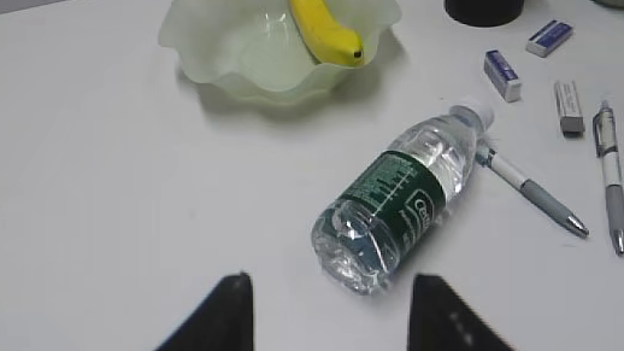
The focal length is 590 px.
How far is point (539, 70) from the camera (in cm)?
53.3
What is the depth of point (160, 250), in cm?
43.4
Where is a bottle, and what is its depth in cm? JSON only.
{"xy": [376, 222], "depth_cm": 36.9}
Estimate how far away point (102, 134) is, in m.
0.524
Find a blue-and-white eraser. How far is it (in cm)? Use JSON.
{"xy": [558, 31], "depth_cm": 54.9}
